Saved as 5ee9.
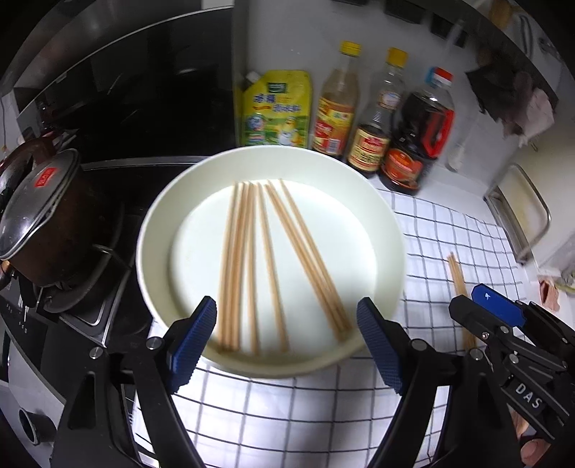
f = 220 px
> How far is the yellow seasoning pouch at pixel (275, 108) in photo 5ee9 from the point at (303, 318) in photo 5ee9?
35.3 cm
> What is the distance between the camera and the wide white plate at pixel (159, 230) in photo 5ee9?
22.6 cm
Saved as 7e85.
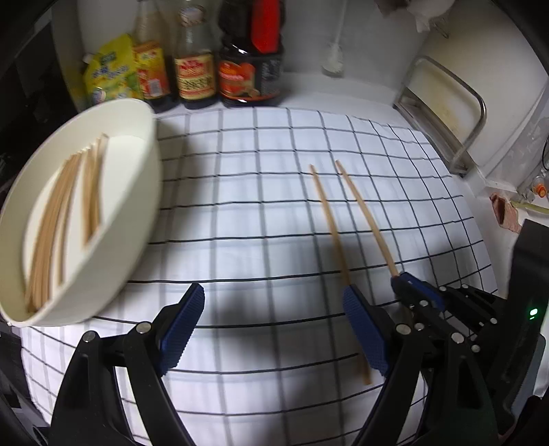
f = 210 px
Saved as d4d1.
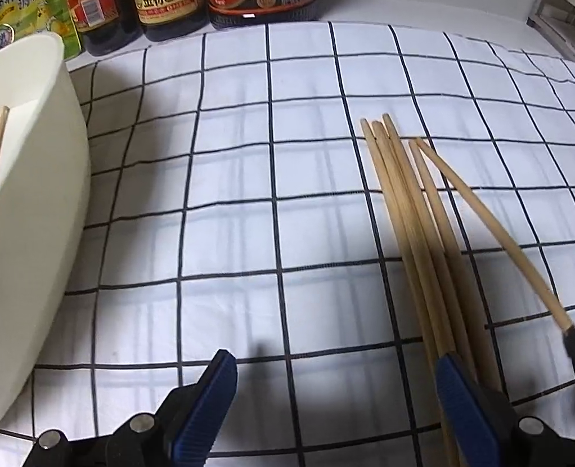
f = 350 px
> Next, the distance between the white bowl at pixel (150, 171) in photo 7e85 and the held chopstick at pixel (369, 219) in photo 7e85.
21.5 cm
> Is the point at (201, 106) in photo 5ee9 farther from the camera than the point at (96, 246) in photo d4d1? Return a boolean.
True
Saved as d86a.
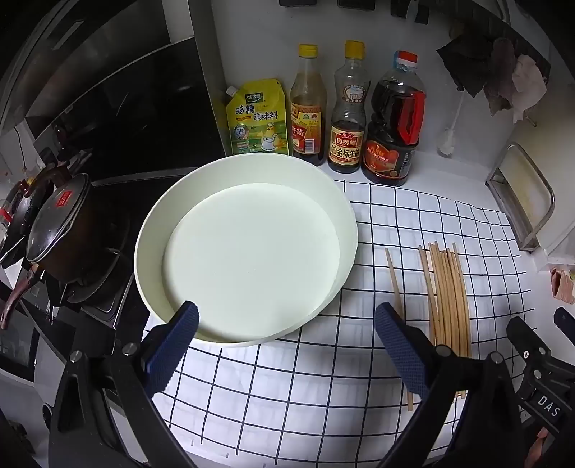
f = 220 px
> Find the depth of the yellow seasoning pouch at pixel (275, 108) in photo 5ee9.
35.3 cm
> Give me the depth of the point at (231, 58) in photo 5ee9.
23.3 cm
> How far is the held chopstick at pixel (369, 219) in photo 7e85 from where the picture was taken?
21.1 cm
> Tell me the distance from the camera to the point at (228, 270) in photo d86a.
28.2 cm
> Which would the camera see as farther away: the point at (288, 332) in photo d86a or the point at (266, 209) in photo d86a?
The point at (266, 209) in photo d86a
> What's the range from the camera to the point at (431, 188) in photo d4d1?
16.9 cm
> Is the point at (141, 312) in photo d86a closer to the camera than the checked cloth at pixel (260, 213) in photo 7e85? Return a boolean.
False
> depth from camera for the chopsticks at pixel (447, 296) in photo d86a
25.7 cm
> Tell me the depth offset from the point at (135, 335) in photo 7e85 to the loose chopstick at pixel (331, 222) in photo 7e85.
14.0 cm
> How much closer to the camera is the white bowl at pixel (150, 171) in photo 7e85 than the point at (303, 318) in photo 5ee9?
7.6 cm
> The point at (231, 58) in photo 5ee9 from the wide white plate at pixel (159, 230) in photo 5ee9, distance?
26.6 cm
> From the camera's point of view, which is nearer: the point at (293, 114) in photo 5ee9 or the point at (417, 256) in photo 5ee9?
The point at (417, 256) in photo 5ee9
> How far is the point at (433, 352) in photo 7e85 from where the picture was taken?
5.5 cm
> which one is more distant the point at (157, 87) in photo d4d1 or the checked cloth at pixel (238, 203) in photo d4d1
The point at (157, 87) in photo d4d1
